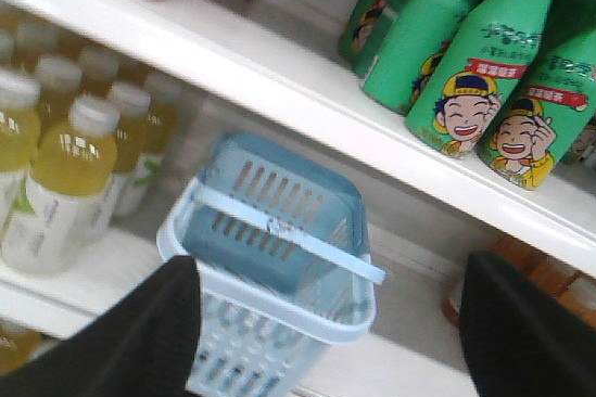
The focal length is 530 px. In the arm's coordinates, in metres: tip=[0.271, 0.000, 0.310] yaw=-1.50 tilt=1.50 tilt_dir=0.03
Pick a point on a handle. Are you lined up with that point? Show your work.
Handle: pixel (206, 194)
Where the gripper would land, going straight down: below the picture
Offset right in the picture ≈ -0.018 m
Offset up in the picture ≈ 0.266 m
Picture right, in the arm's axes = (cos(yaw), sin(yaw)) = (cos(-1.50), sin(-1.50)) = (0.071, -0.997)
Picture up, in the arm's axes = (-sin(yaw), cos(yaw)) = (0.997, 0.071)
Move = offset right × picture right + offset up × picture up = -0.018 × (0.071, -0.997) + 0.266 × (0.997, 0.071) = (0.264, 0.037) m
Target = tip + move = (0.271, 0.000) + (0.264, 0.037) = (0.535, 0.037) m
Length of the move = √(0.264² + 0.037²) = 0.267 m
Lined up (within 0.02 m)? 0.267 ≥ 0.02, so no
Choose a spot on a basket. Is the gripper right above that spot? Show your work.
Basket: pixel (271, 223)
Where the gripper would land, going straight down: below the picture
Offset right in the picture ≈ 0.035 m
Offset up in the picture ≈ 0.254 m
Picture right, in the arm's axes = (cos(yaw), sin(yaw)) = (cos(-1.50), sin(-1.50)) = (0.071, -0.997)
Picture up, in the arm's axes = (-sin(yaw), cos(yaw)) = (0.997, 0.071)
Move = offset right × picture right + offset up × picture up = 0.035 × (0.071, -0.997) + 0.254 × (0.997, 0.071) = (0.256, -0.017) m
Target = tip + move = (0.271, 0.000) + (0.256, -0.017) = (0.527, -0.017) m
Length of the move = √(0.256² + (-0.017)²) = 0.257 m
Lined up (within 0.02 m)? 0.257 ≥ 0.02, so no
